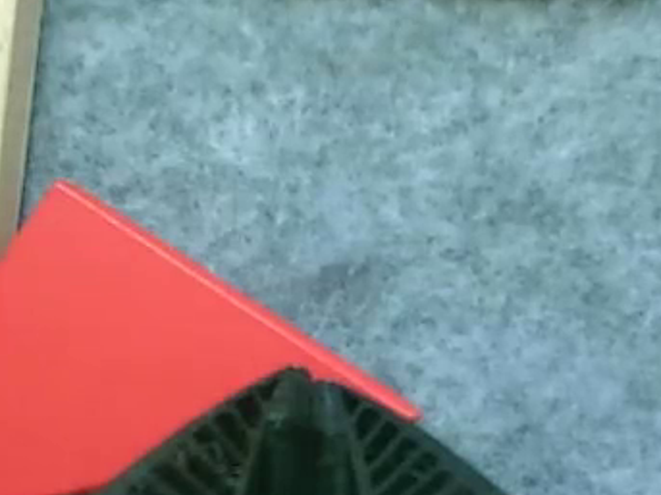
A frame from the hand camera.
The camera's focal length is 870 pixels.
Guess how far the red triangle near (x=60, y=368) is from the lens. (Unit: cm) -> 13.1 centimetres
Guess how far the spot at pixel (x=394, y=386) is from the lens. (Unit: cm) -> 13.2 centimetres
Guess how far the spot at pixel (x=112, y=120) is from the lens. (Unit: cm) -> 14.4 centimetres
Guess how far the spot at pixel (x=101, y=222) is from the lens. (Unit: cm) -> 13.3 centimetres
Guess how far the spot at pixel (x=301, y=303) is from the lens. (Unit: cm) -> 13.6 centimetres
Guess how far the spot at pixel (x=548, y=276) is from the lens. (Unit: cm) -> 13.2 centimetres
